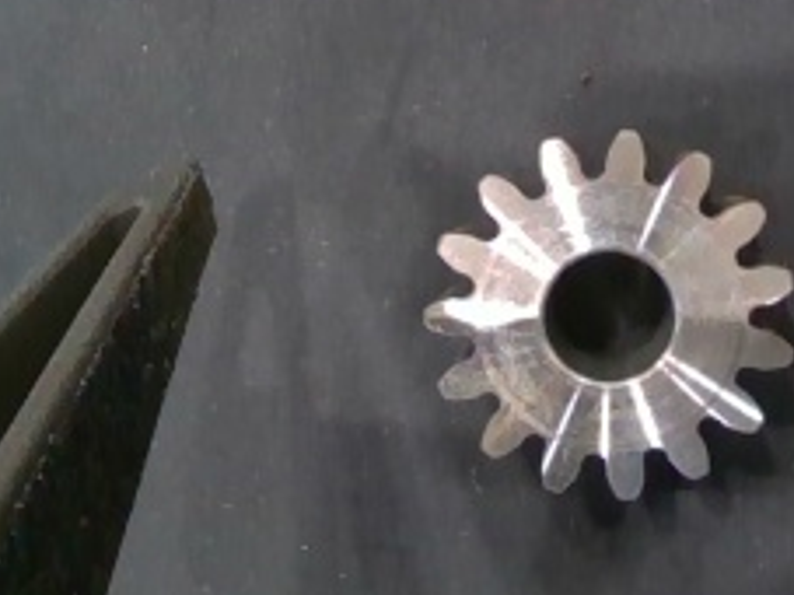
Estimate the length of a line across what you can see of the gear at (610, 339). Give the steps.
Actual size ≈ 3.9 cm
Edges: (610, 148), (610, 484)
Size in the image = 484 − 148 = 336 px
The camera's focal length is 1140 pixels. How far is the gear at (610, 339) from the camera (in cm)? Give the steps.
Distance = focal length × actual size ÷ size in the image = 1140 × 3.9 ÷ 336 = 13.2 cm
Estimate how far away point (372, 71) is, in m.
0.154
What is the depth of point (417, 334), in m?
0.157
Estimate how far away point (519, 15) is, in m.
0.153
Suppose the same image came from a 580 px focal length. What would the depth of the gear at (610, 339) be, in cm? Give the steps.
Distance = focal length × actual size ÷ size in the image = 580 × 3.9 ÷ 336 = 6.7 cm
